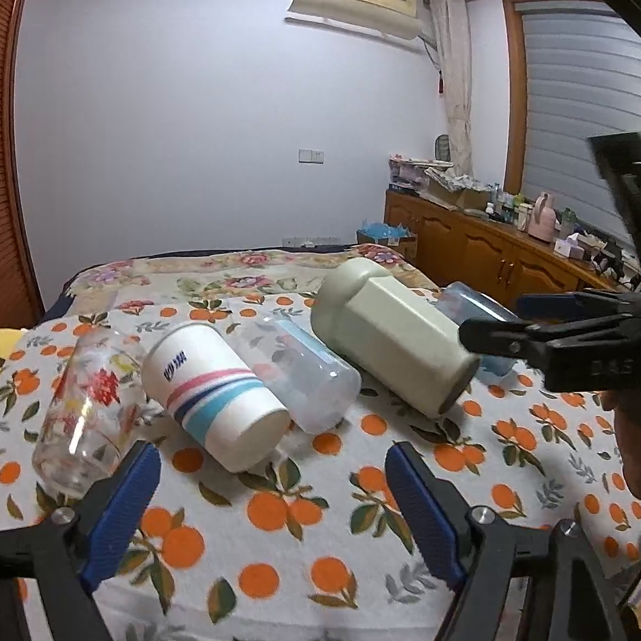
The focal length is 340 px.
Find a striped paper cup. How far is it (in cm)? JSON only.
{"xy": [193, 373], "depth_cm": 19.6}
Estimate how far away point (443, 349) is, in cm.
21.6
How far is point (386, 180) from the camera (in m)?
2.11
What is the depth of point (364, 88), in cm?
168.6
